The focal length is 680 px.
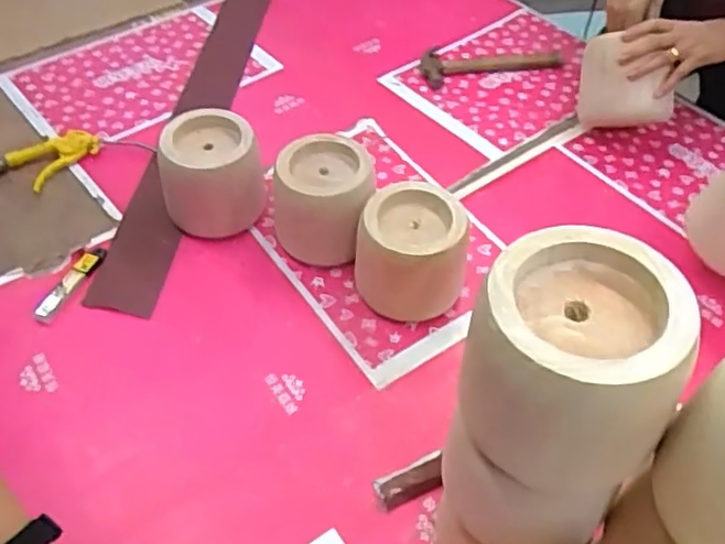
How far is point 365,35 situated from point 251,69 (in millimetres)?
216

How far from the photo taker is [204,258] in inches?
36.22

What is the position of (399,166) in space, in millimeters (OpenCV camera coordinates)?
(57, -161, 1044)

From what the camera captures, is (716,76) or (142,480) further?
(716,76)

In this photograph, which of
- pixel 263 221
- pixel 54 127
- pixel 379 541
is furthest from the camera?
pixel 54 127

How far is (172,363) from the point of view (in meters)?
0.826

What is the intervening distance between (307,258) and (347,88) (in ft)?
1.323

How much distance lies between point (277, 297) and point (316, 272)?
6.3 cm

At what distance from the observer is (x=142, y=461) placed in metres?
0.754

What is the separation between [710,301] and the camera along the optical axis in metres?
0.896

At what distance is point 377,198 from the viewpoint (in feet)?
2.675

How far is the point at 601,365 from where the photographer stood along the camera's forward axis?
0.373 meters

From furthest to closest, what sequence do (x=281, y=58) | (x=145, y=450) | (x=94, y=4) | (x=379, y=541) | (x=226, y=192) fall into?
(x=94, y=4) → (x=281, y=58) → (x=226, y=192) → (x=145, y=450) → (x=379, y=541)

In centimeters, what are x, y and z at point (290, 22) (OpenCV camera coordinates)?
(-13.4, -46.3, 126.2)

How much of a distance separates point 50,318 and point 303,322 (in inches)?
12.22

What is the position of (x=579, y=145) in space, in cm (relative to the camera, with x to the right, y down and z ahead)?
(34.8, -20.3, 109.4)

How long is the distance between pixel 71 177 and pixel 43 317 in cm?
26.4

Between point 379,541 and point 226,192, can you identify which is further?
point 226,192

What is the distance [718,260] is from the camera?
0.876 m

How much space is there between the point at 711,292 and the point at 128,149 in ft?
2.786

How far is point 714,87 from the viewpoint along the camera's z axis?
117.2 centimetres

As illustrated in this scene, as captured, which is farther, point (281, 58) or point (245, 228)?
point (281, 58)

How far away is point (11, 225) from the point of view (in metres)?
0.946
